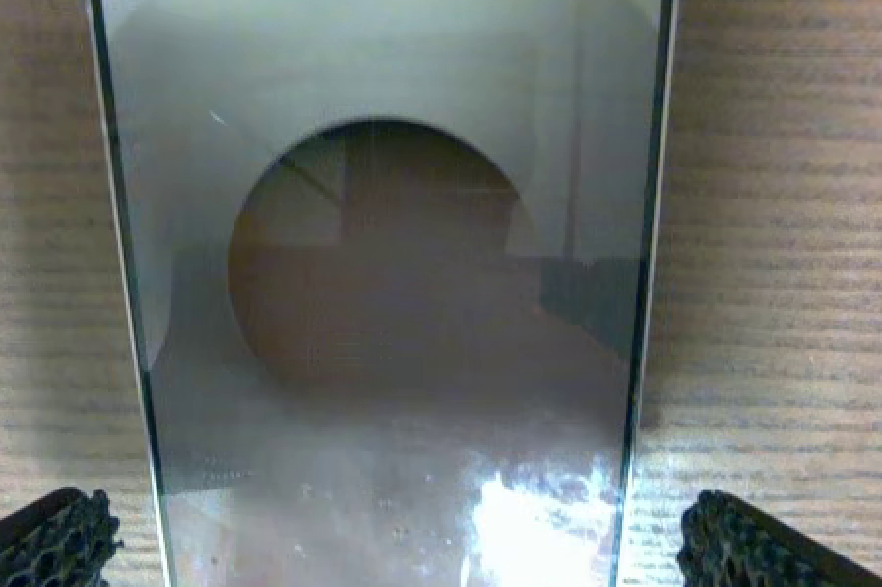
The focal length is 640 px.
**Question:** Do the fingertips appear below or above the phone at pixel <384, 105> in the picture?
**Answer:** below

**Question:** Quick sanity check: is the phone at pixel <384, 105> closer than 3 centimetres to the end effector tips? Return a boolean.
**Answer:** false

